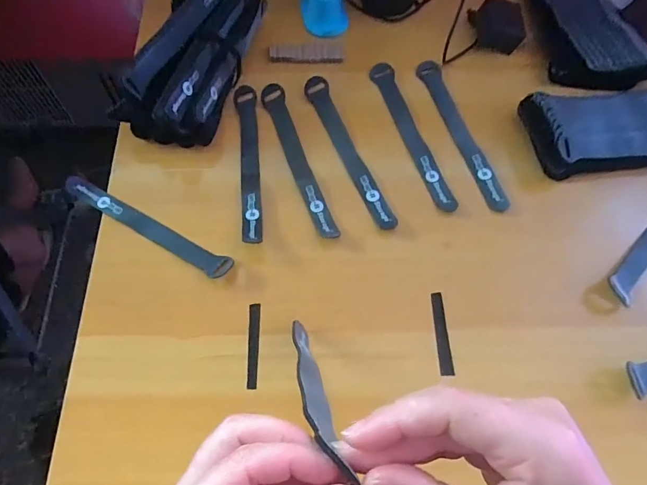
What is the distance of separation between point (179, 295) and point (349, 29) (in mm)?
425

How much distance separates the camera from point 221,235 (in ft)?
1.367

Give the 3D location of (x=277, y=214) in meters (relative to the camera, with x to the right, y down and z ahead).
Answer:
(-0.047, -0.028, 0.424)

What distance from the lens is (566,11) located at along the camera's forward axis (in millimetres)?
582

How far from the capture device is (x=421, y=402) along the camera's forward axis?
0.166 metres

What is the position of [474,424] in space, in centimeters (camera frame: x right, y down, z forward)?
(5.4, 6.6, 16.0)

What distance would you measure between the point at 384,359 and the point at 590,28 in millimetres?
508

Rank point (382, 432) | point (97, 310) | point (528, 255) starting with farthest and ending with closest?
1. point (528, 255)
2. point (97, 310)
3. point (382, 432)

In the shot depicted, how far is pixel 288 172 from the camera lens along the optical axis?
449mm

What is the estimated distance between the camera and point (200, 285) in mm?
386

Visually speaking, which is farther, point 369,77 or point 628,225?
point 369,77

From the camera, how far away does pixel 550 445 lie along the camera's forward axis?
0.523 ft

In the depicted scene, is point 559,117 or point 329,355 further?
point 559,117

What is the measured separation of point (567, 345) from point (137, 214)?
1.369 feet

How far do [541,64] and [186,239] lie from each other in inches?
18.23

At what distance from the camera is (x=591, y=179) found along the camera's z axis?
0.474m

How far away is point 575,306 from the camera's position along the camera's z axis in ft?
1.358

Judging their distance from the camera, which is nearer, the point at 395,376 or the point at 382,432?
the point at 382,432

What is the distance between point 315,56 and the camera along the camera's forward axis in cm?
54.0

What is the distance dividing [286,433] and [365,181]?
0.302 meters

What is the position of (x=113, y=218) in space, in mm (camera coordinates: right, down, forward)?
(-210, -24, 406)

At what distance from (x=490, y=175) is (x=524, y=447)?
0.346 meters

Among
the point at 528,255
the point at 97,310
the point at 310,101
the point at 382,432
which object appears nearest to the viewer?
the point at 382,432
